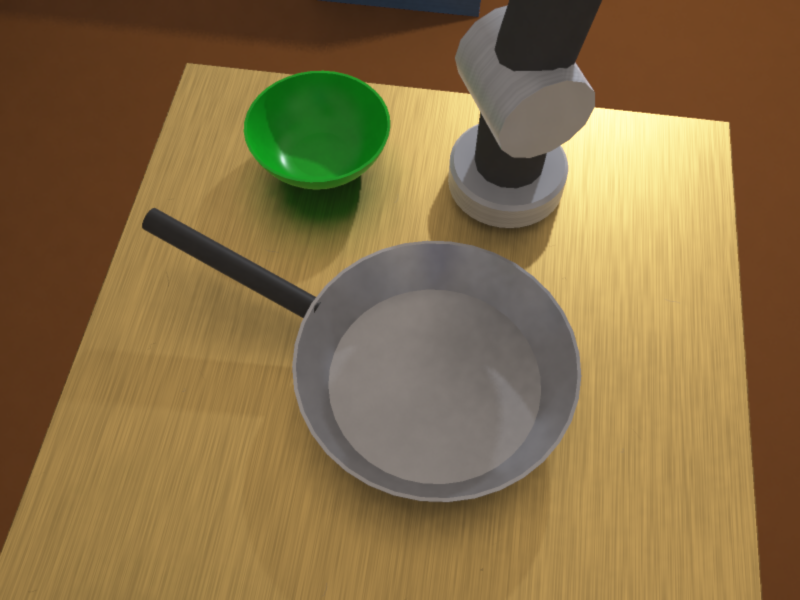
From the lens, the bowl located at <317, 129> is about 874 millimetres away.
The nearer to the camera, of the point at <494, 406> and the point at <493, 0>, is the point at <494, 406>.
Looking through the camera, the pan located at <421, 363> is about 739 millimetres away.
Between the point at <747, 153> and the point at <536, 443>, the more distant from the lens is the point at <747, 153>.
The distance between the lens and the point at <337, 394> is 723 millimetres.
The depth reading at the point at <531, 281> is 736 millimetres.
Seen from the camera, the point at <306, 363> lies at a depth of 706 millimetres.
